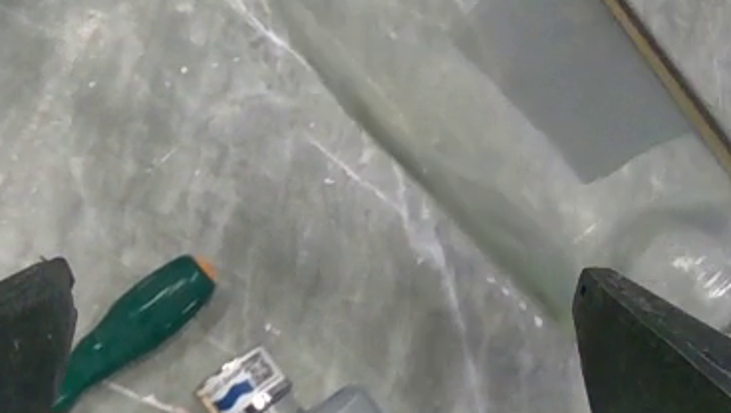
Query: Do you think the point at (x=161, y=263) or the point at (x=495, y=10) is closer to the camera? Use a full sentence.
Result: Of the point at (x=161, y=263) and the point at (x=495, y=10), the shallower in depth is the point at (x=495, y=10).
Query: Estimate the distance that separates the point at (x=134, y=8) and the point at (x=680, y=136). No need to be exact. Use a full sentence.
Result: distance from the point at (x=134, y=8) to the point at (x=680, y=136) is roughly 29cm
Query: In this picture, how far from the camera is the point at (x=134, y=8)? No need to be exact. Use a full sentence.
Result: The depth of the point at (x=134, y=8) is 43cm.
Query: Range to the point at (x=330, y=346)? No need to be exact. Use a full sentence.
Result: The depth of the point at (x=330, y=346) is 39cm.
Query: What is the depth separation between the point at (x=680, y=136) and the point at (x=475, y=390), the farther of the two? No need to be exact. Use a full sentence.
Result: From the viewpoint, the point at (x=475, y=390) is farther than the point at (x=680, y=136) by approximately 16cm.
